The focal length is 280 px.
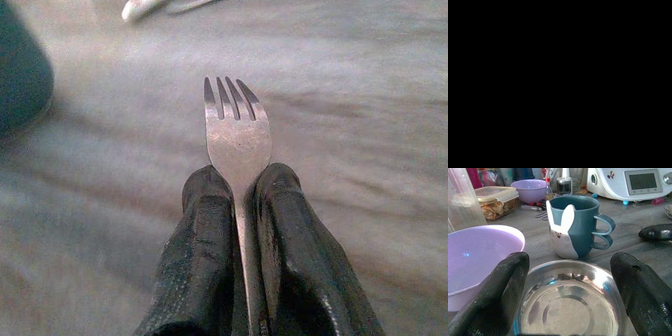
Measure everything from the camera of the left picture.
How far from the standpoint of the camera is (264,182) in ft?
0.296

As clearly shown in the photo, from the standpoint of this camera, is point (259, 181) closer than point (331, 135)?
Yes

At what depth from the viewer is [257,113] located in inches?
5.10

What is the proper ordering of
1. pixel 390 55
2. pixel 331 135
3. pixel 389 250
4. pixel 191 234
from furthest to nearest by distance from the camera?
pixel 390 55 > pixel 331 135 > pixel 389 250 > pixel 191 234

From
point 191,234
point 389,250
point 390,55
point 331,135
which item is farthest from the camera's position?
point 390,55

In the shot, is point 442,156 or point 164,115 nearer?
point 442,156

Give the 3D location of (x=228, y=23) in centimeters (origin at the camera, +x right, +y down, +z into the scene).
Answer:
(0.3, -9.9, 19.5)

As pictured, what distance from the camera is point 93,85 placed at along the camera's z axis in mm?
176

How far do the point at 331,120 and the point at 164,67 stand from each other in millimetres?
107

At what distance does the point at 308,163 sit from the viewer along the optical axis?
0.111 metres

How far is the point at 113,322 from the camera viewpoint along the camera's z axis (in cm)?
8.8

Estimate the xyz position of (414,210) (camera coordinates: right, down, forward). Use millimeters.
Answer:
(64, 15, 93)

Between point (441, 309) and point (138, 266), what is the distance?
92 millimetres

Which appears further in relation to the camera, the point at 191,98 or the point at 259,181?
the point at 191,98

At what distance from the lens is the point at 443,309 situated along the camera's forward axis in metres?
0.076

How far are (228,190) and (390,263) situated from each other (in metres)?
0.054

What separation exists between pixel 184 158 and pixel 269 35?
0.343 ft

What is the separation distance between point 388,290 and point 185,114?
10.8 centimetres

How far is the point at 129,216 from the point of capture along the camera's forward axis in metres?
0.111

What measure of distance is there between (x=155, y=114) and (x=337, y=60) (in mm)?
100

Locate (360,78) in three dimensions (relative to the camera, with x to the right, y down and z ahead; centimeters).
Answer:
(6.7, -4.3, 13.7)

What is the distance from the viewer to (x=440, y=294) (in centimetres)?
7.8

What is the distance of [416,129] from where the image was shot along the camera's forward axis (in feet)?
0.371
